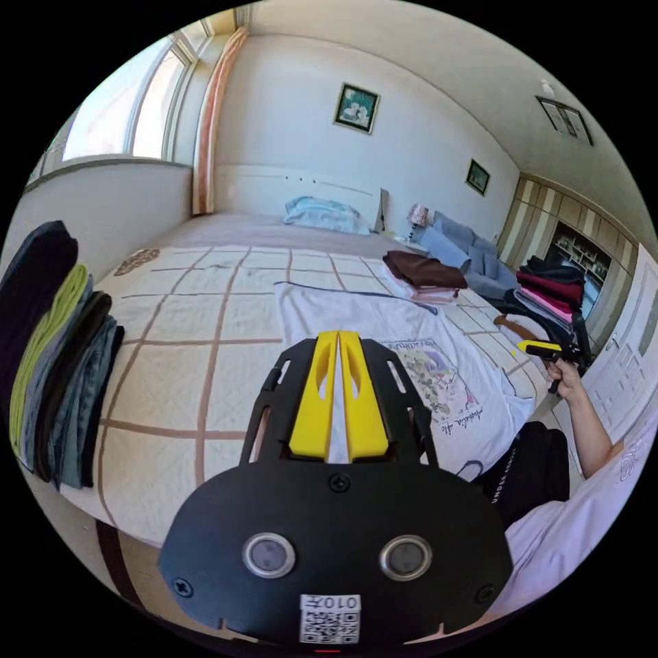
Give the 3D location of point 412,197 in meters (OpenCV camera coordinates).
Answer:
(1.032, -1.749, 1.932)

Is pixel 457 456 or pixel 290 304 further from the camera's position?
pixel 290 304

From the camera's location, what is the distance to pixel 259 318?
420mm

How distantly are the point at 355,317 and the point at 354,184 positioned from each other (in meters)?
2.020

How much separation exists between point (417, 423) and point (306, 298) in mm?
479

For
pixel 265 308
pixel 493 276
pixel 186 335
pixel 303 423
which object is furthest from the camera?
pixel 493 276

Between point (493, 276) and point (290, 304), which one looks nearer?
point (290, 304)

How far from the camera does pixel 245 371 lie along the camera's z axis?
1.003 feet

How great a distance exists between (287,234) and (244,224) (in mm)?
393

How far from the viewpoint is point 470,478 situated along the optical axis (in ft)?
0.845

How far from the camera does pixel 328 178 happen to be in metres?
1.619

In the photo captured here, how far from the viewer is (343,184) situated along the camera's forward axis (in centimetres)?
168.3

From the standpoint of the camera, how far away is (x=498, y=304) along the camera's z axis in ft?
7.358

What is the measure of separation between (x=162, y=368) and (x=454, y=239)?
9.863ft

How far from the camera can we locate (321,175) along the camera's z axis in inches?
62.31

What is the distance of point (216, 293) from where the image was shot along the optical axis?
463 mm

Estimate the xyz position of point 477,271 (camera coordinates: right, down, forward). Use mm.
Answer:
(2182, -962, 2291)

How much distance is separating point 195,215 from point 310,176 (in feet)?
3.923

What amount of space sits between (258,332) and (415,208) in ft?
8.149

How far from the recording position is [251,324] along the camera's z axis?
0.400 metres

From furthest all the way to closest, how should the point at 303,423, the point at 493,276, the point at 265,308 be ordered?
the point at 493,276 → the point at 265,308 → the point at 303,423

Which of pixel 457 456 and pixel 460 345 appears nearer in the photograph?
pixel 457 456

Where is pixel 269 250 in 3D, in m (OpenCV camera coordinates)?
(-0.277, -0.385, 0.791)
